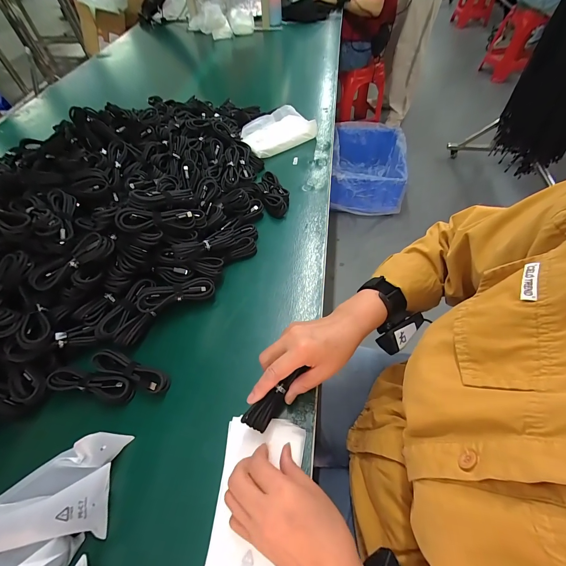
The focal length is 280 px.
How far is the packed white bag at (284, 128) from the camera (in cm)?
71.1
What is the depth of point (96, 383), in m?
0.362
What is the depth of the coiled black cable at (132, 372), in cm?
38.1
